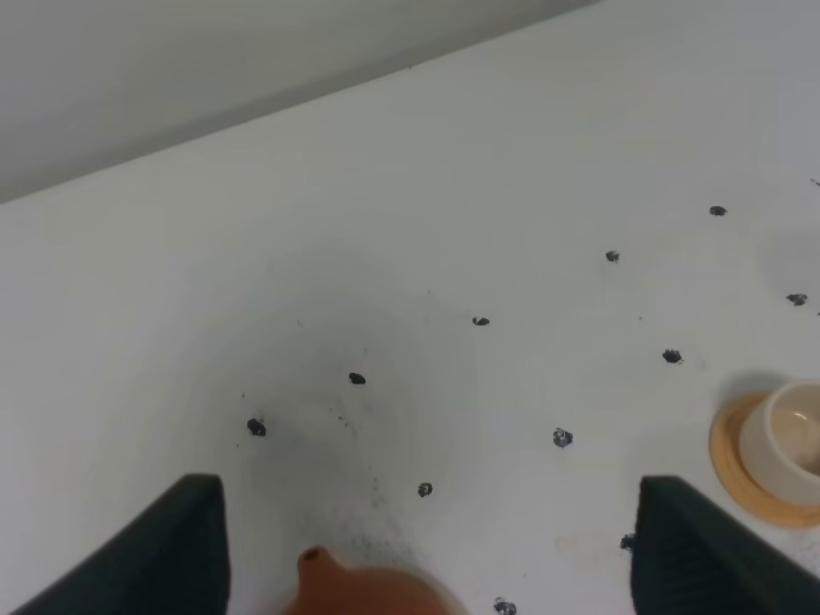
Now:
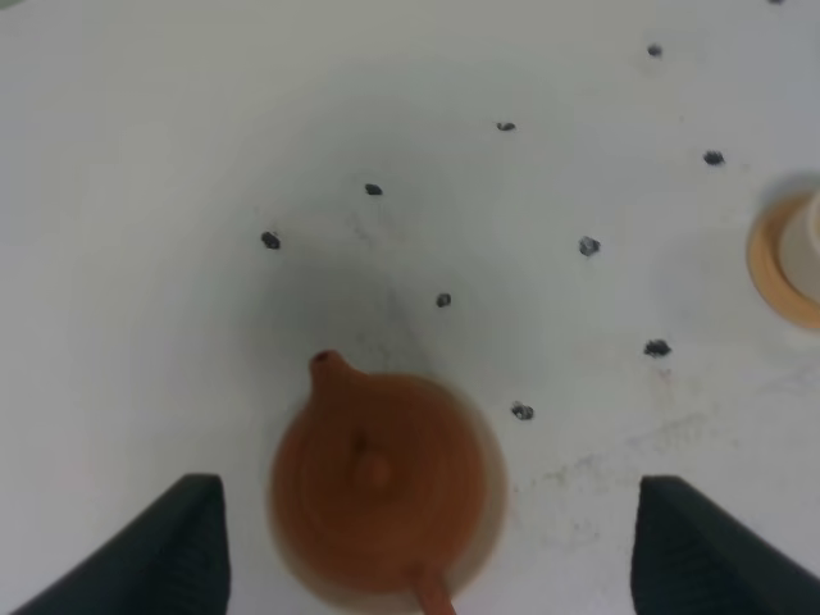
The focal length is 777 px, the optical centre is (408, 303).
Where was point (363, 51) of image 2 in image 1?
[349, 249]
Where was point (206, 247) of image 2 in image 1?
[192, 433]
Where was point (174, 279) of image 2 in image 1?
[158, 466]
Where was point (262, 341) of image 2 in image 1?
[243, 530]
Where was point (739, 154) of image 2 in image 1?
[696, 353]
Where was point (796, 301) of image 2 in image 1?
[758, 496]
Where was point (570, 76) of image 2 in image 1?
[538, 277]
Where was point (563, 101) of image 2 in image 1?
[532, 300]
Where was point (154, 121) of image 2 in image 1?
[148, 309]
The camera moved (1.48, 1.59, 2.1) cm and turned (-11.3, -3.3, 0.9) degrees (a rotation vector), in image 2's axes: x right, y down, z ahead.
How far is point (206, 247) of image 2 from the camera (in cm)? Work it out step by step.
Match in image 1: (192, 433)
Lens distortion: small
Corrected for the turn = (192, 433) rotated by (11.3, 3.3, -0.9) degrees = (243, 281)
Shift in x = 243 - 206 = 37 px
Pixels from centre = 243 - 408 = -165 px
Depth = (focal length * move right - pixels from centre * move ahead) / shift = (777 * 1.48 - (-165) * 2.1) / 37 = (1149.96 - (-346.5)) / 37 = 1496.46 / 37 = 40.4 cm
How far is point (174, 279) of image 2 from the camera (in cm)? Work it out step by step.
Match in image 1: (158, 466)
Lens distortion: small
Corrected for the turn = (158, 466) rotated by (11.3, 3.3, -0.9) degrees = (213, 312)
Shift in x = 213 - 174 = 39 px
Pixels from centre = 213 - 408 = -195 px
Depth = (focal length * move right - pixels from centre * move ahead) / shift = (777 * 1.48 - (-195) * 2.1) / 39 = (1149.96 - (-409.5)) / 39 = 1559.46 / 39 = 40.0 cm
